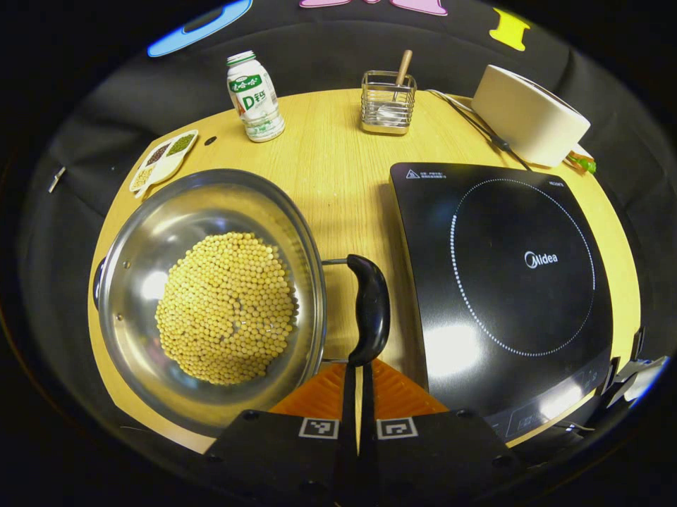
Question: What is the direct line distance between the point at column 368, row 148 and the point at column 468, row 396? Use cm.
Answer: 35.0

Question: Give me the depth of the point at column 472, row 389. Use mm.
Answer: 119

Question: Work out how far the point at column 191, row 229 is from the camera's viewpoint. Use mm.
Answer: 234

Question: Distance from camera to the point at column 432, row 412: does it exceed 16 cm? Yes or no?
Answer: No

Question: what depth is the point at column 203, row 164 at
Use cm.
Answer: 32.8

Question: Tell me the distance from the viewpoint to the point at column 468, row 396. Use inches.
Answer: 4.6

